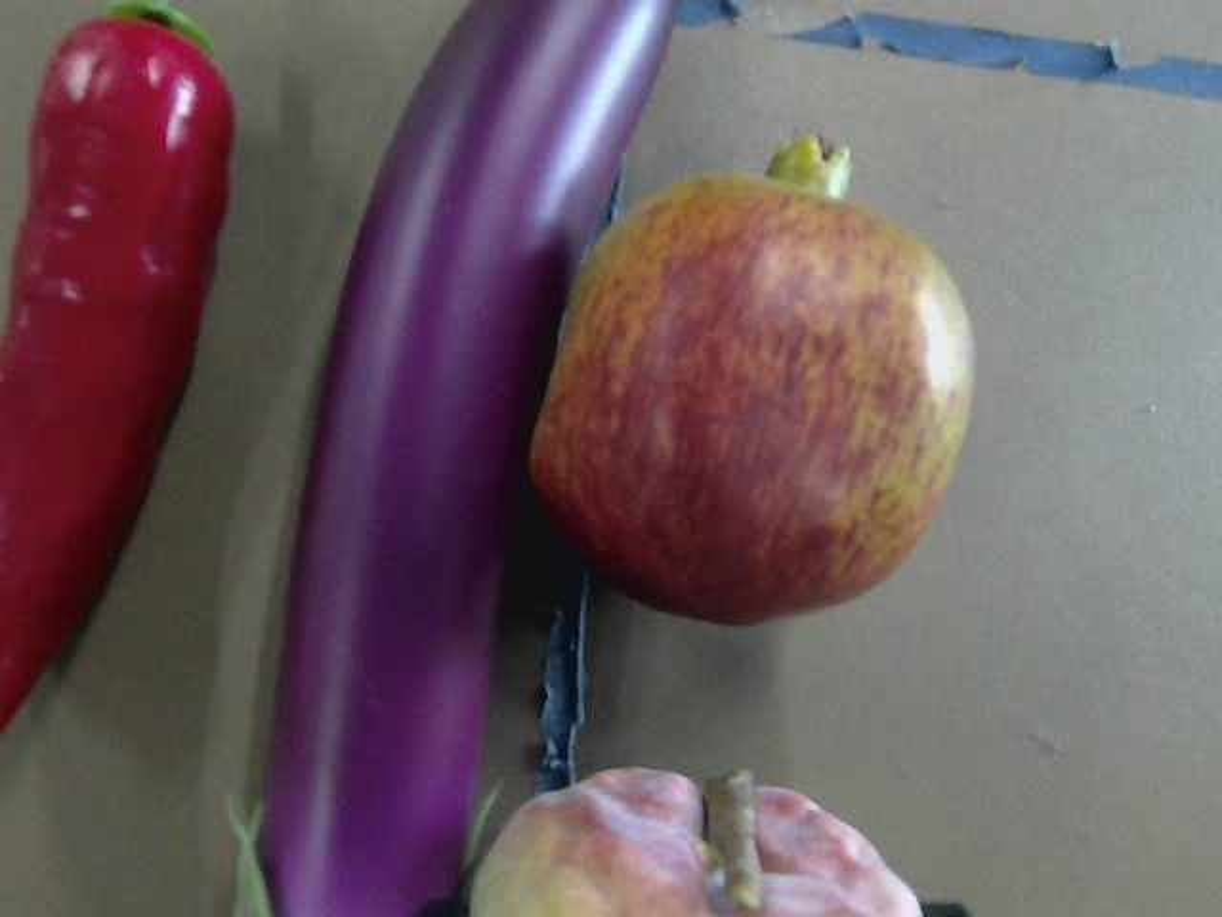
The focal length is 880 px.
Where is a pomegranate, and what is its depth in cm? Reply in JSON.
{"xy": [755, 390], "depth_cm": 12.3}
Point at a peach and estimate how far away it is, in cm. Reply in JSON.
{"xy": [695, 851], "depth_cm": 12.8}
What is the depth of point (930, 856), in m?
0.191
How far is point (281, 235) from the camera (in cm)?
19.2
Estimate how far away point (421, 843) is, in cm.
15.2
